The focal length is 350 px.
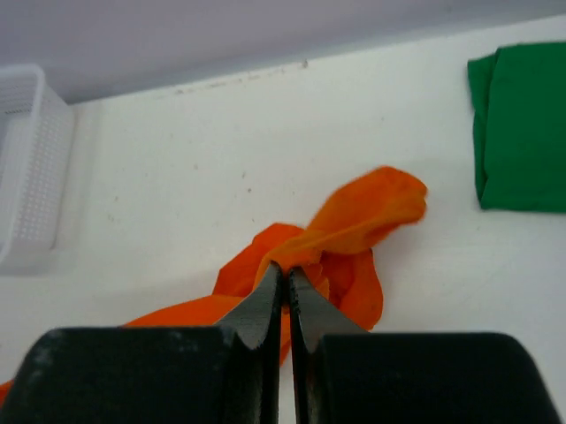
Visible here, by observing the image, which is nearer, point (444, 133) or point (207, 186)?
point (444, 133)

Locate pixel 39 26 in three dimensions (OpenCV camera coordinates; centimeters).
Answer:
(-37.1, -28.2, 50.9)

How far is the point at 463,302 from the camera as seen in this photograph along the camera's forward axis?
16.41 inches

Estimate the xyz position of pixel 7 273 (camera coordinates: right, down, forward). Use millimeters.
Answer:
(-540, 107, 656)

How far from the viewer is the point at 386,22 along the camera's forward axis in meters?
0.502

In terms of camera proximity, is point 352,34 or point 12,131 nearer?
point 352,34

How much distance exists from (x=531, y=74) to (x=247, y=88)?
0.395 metres

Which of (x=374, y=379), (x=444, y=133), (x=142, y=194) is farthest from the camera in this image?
(x=142, y=194)

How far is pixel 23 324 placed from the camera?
620mm

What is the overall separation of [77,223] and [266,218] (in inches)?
14.51

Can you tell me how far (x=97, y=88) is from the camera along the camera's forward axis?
26.06 inches

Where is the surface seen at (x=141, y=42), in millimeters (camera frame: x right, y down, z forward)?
(-233, -276, 543)

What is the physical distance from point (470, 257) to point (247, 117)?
1.258 feet

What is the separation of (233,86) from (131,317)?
0.413 metres

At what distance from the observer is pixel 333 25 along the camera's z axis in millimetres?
508

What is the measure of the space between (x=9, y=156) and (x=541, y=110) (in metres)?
0.929

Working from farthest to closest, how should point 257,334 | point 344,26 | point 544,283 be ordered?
point 344,26
point 544,283
point 257,334

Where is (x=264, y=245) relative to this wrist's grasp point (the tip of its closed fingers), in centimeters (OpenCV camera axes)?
(-3.5, 2.2, 35.1)

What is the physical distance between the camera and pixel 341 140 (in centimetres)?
50.4

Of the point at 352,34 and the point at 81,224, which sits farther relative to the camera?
the point at 81,224

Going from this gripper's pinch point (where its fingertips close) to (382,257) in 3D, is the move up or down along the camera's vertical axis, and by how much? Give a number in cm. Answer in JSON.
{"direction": "down", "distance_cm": 3.4}

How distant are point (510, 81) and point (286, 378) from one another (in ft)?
1.544

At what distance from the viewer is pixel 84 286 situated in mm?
595

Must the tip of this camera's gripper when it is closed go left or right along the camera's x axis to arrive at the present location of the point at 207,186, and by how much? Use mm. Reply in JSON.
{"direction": "left", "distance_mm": 131}

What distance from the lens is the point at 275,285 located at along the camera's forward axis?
113 millimetres

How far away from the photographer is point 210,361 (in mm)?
32

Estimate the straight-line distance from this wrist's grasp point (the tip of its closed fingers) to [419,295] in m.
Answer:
0.337
